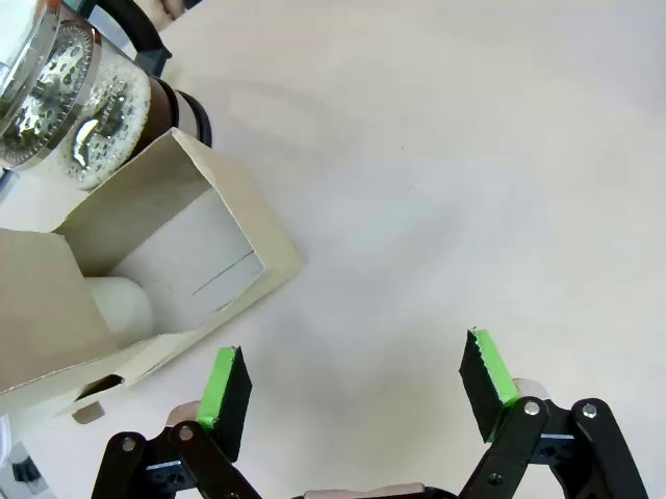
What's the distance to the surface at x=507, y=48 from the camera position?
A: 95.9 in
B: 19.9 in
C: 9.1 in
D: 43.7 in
C
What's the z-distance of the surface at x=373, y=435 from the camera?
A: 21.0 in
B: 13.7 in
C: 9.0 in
C
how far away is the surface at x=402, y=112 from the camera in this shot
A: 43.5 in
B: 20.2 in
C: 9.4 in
C
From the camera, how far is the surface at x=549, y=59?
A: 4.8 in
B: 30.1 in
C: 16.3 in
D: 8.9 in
D
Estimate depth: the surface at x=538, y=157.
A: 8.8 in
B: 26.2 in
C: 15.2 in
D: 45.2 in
A
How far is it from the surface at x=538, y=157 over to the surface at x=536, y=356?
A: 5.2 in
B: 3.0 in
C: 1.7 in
A
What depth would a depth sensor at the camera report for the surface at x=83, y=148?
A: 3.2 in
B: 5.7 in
B
